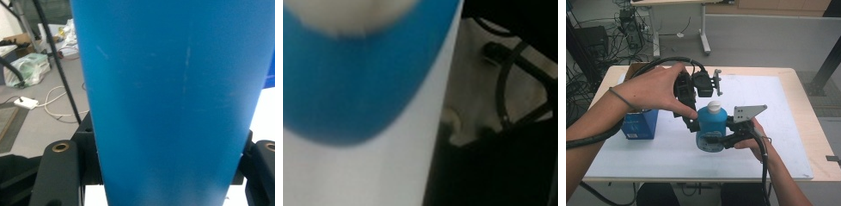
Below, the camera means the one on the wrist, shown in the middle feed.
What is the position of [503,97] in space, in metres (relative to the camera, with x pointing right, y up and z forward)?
(0.178, 0.011, 0.921)

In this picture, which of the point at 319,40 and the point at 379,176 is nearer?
the point at 319,40

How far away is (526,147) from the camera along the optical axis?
49.1 centimetres

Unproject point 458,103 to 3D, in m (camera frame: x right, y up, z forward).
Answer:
(0.088, -0.001, 1.009)

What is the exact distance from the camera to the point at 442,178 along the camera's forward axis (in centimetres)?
46.5

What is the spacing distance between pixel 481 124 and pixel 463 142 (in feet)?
0.207

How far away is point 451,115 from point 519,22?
0.510 metres

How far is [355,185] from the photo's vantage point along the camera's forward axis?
0.345m

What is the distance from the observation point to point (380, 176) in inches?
13.72

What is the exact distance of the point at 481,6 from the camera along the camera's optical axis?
51.2cm

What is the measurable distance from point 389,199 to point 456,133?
66.6cm

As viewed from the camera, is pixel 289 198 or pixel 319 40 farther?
pixel 289 198

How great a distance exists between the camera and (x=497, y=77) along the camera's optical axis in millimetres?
923

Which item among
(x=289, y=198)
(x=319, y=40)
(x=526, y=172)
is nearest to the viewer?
(x=319, y=40)

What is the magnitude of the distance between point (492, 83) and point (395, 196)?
27.63 inches

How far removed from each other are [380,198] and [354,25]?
29.5cm

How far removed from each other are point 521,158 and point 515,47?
0.479 m

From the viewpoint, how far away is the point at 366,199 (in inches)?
13.73

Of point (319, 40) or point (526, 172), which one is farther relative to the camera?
point (526, 172)

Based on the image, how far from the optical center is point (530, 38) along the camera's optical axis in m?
0.523

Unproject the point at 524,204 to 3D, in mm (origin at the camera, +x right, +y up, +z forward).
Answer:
(116, -117, 469)

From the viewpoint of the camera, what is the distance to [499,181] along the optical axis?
47.4cm

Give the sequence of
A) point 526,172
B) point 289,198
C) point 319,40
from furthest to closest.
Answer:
1. point 526,172
2. point 289,198
3. point 319,40
